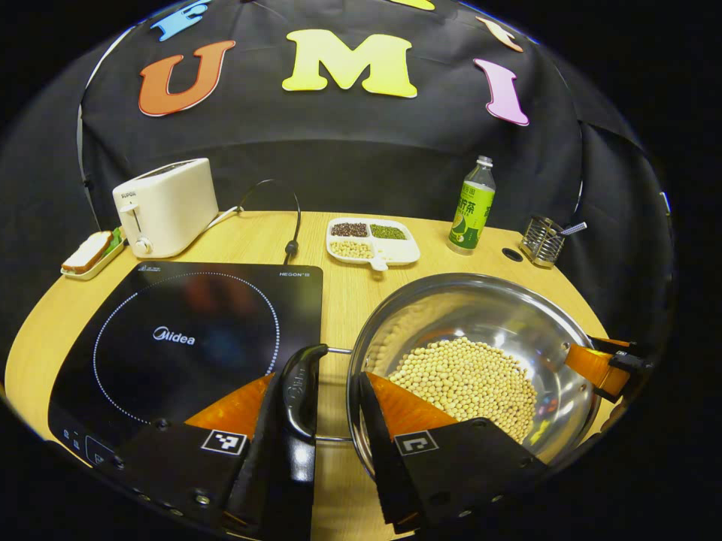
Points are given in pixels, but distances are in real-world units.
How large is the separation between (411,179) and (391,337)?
550 millimetres

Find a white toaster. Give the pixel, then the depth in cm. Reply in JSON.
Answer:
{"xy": [165, 207], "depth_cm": 27.2}

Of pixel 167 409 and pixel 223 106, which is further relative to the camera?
pixel 223 106

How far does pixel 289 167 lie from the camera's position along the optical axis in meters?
0.542

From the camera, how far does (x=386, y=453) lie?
6.2 centimetres

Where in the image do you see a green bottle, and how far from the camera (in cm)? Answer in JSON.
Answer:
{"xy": [471, 207], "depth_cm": 36.3}

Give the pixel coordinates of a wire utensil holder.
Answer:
(545, 240)

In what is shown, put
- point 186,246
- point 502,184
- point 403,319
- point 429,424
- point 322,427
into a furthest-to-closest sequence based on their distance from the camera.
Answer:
point 502,184 → point 186,246 → point 403,319 → point 322,427 → point 429,424

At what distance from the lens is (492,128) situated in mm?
499

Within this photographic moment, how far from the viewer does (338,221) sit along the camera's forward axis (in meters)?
0.449

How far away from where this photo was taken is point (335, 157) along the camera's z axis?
1.794 ft

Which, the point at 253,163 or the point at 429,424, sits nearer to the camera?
the point at 429,424

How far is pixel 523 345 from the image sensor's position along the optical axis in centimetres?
22.4

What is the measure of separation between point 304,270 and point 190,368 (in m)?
0.174

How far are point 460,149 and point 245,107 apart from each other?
586mm

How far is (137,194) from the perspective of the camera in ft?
0.744

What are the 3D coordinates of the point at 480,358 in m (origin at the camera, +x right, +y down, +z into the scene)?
(0.133, 0.106, 0.223)

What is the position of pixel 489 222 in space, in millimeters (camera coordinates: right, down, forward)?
(386, -162, 632)

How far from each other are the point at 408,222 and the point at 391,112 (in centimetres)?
34.4

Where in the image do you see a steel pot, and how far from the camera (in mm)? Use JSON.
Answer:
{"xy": [495, 307], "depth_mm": 235}

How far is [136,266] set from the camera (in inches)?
8.78

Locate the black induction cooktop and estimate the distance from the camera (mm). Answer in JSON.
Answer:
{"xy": [187, 330], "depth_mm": 168}
